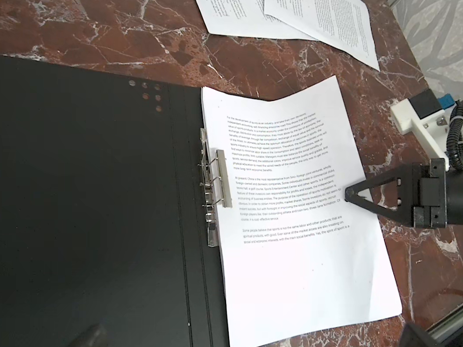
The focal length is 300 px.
Q: After swapping the clip with the open folder, is the clip on the left or right side of the open folder, as seen by the camera? Return JSON.
A: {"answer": "left"}
Q: Which of the open folder or the clip would a right-to-left scan of the image pass over second? Return JSON.
A: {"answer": "the open folder"}
